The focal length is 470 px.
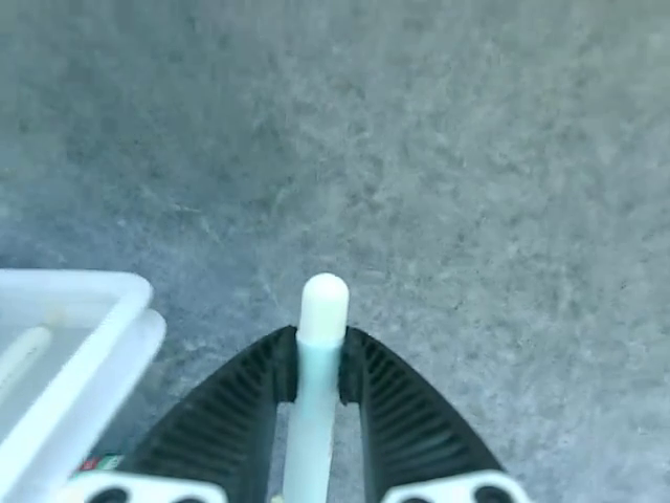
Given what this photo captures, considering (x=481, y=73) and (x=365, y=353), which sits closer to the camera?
(x=365, y=353)

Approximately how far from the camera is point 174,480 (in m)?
0.076

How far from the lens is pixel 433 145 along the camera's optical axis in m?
0.195

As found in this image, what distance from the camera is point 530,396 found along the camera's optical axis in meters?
0.194

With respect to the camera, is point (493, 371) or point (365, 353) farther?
point (493, 371)

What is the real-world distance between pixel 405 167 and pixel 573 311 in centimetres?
9.0

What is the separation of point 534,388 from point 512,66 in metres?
0.131

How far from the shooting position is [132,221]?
0.673 feet

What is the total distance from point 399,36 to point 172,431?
17.1cm

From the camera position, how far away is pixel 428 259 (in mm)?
196

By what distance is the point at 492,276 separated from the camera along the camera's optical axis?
0.637ft

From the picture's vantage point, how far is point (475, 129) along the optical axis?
0.194m

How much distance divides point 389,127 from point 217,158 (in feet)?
0.244

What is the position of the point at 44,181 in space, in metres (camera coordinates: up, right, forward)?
(0.031, -0.132, 0.207)

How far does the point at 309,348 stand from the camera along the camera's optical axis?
0.409 ft

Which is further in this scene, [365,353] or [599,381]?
[599,381]

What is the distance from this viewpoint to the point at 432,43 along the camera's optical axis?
19.4cm

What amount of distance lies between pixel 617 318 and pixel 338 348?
0.129m

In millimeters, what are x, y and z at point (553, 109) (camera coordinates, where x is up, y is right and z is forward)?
(57, 83, 191)

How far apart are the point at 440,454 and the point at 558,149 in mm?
149

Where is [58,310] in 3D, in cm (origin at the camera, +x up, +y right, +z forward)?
(-2.4, -12.0, 19.7)
